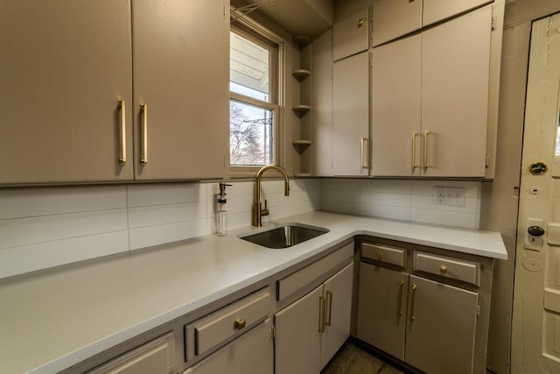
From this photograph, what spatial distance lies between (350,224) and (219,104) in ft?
3.83

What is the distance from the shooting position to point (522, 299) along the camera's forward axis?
1.39m

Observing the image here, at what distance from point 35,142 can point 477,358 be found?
204 cm

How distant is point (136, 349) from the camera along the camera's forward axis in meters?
0.62

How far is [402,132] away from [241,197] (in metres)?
1.12

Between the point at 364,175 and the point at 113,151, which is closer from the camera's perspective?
the point at 113,151

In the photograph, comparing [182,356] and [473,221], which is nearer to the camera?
[182,356]

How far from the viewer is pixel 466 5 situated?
4.24 ft

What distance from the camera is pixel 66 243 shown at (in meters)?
0.94

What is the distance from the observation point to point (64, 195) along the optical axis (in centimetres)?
93

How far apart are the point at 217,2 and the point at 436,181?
1685 millimetres

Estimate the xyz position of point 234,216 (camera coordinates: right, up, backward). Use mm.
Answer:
(-293, -194, -1577)

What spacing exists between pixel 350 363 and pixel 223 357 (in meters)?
1.14

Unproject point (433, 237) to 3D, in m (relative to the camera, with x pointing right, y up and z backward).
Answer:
(0.87, -0.29, -1.37)

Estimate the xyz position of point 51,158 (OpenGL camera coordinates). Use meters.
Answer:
(-0.65, 0.08, -0.69)

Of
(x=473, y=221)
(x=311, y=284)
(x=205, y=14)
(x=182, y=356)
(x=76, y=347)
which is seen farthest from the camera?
(x=473, y=221)

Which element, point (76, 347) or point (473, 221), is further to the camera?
point (473, 221)

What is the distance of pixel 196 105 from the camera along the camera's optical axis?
3.31 ft

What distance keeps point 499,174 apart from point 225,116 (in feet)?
5.26

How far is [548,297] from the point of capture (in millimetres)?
1323

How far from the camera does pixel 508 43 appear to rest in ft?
4.50

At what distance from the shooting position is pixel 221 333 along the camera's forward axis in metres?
0.79

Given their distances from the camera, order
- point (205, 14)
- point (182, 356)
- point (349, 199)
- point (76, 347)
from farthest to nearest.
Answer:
point (349, 199)
point (205, 14)
point (182, 356)
point (76, 347)
